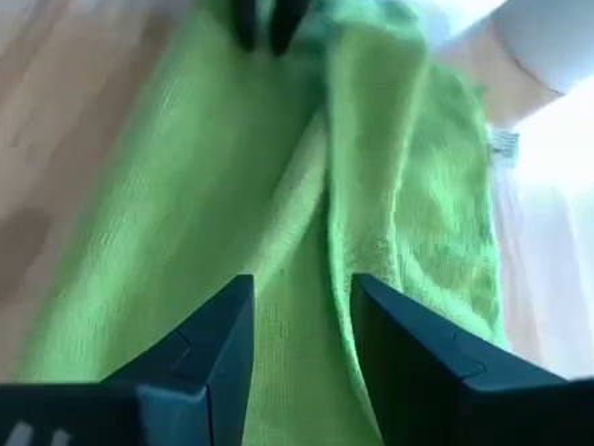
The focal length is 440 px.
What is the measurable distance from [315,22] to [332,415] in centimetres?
19.1

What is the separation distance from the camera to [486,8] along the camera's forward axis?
37.3cm

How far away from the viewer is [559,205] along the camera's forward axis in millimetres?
301

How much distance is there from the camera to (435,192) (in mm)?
231

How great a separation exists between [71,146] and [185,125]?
4.6 centimetres

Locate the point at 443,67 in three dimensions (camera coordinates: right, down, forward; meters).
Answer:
(0.092, -0.099, 0.283)

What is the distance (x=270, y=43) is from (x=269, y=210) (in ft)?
0.315

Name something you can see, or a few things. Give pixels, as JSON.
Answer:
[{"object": "ridge", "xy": [345, 150]}]

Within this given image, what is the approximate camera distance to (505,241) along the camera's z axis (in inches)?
10.11

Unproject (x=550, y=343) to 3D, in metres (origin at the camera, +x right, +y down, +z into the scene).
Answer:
(0.133, 0.063, 0.239)

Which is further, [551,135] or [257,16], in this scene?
[551,135]

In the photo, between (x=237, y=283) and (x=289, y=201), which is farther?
(x=289, y=201)

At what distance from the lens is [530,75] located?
1.185 ft

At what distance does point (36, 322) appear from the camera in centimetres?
12.8

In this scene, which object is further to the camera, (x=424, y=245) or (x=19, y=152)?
(x=424, y=245)

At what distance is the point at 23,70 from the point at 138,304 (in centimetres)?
10.2

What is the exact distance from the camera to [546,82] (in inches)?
14.21

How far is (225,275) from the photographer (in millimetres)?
161
